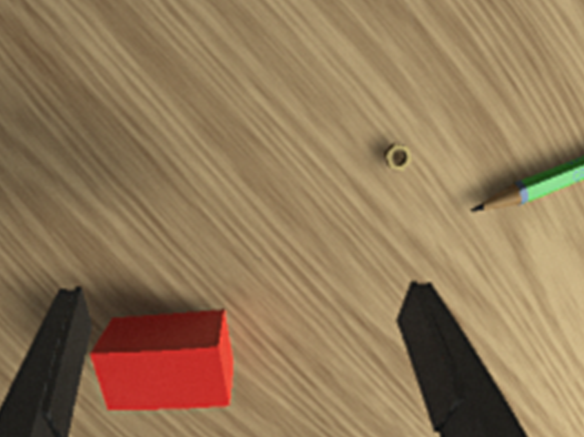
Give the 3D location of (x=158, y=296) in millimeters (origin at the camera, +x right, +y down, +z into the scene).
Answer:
(-57, 35, 199)

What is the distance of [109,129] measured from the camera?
17.8cm

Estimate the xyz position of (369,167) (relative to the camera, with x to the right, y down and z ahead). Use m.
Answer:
(0.032, -0.020, 0.190)

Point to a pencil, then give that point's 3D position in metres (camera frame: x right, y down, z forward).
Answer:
(554, 178), at (0.117, -0.014, 0.189)

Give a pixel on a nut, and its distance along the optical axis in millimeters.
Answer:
(405, 163), 186 millimeters

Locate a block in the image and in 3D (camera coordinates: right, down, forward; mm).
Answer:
[165, 362], at (-47, 57, 172)

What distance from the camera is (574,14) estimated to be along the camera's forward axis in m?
0.18

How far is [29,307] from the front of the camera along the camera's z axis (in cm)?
19.7

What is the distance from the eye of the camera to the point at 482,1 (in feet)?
0.57

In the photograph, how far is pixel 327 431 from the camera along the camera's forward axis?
226 millimetres

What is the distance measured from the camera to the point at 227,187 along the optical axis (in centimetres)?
18.8

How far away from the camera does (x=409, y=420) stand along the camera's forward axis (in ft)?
0.75

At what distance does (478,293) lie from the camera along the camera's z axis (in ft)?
0.69
